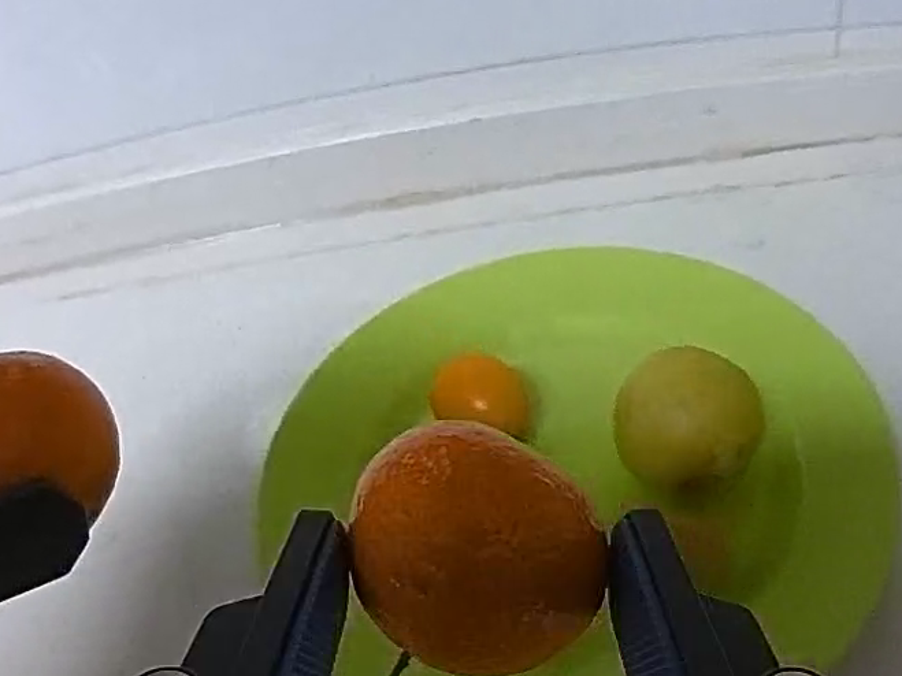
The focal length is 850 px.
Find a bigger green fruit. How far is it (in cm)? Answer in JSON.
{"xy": [689, 409], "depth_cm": 25.5}
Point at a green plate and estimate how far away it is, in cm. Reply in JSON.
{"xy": [810, 520], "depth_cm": 25.2}
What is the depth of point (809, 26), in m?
0.41
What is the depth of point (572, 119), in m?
0.42
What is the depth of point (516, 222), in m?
0.42
